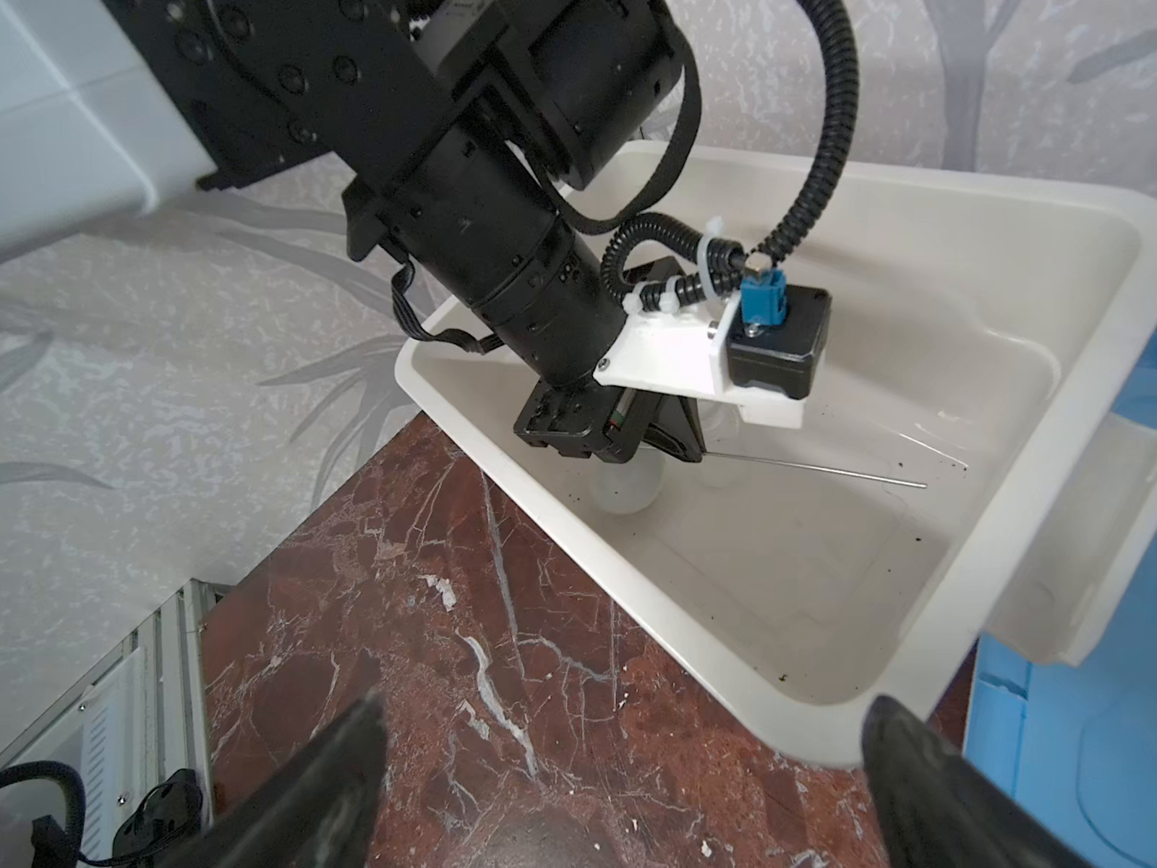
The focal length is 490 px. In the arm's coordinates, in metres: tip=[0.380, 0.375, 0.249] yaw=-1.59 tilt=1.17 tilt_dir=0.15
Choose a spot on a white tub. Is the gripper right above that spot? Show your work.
White tub: pixel (821, 589)
Spot straight below the gripper: (769, 802)
Gap right in the picture ≈ 0.053 m
Gap up in the picture ≈ 0.104 m
Picture right, in the arm's axes = (cos(yaw), sin(yaw)) = (cos(-1.59), sin(-1.59)) = (-0.019, -1.000)
Picture up, in the arm's axes = (-sin(yaw), cos(yaw)) = (1.000, -0.019)
Move = gap right × picture right + gap up × picture up = 0.053 × (-0.019, -1.000) + 0.104 × (1.000, -0.019) = (0.103, -0.055) m
Goal = tip + move = (0.380, 0.375) + (0.103, -0.055) = (0.483, 0.320) m
Distance to move = √(0.103² + (-0.055)²) = 0.117 m
Lined up (within 0.02 m)? 0.117 ≥ 0.02, so no
